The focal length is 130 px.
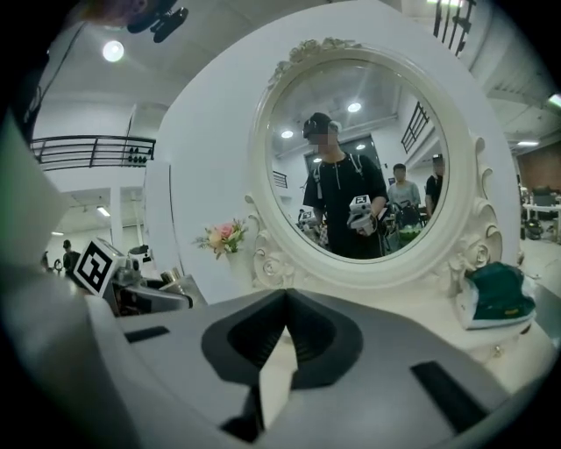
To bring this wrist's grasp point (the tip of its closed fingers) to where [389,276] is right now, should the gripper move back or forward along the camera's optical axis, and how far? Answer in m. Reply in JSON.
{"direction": "forward", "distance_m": 0.108}

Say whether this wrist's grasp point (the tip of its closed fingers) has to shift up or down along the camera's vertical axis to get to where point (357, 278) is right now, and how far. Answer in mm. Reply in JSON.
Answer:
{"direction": "down", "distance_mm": 64}

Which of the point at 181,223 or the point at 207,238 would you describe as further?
the point at 181,223

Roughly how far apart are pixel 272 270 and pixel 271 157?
1.120 feet

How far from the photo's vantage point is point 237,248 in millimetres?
453

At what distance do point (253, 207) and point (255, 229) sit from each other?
6.9 centimetres

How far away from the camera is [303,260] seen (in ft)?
1.038

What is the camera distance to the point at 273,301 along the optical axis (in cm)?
8.4

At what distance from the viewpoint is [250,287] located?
0.458 metres

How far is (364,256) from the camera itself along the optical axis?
11.25 inches

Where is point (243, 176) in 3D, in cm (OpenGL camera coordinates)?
(-13.6, 15.6, -41.8)

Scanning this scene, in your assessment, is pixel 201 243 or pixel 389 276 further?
pixel 201 243

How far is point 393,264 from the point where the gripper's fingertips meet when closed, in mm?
259

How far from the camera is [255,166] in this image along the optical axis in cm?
38.0

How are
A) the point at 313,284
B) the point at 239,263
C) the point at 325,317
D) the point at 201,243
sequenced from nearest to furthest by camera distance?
the point at 325,317
the point at 313,284
the point at 201,243
the point at 239,263

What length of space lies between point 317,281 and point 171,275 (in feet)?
1.013

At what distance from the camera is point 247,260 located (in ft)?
1.570

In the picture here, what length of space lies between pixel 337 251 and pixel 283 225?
0.501 feet

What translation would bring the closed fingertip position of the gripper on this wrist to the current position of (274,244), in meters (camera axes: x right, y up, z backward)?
(-0.019, -0.005, -0.262)

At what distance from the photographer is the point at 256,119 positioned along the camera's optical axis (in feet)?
1.131

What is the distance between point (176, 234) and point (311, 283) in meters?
1.348

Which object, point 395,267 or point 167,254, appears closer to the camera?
point 395,267

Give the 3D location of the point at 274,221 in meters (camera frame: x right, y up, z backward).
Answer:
(-0.025, 0.005, -0.351)

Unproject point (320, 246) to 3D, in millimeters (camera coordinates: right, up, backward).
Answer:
(95, -61, -337)

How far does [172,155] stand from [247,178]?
1.320m

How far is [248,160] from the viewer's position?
39.1 cm

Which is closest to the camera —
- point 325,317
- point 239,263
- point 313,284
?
point 325,317
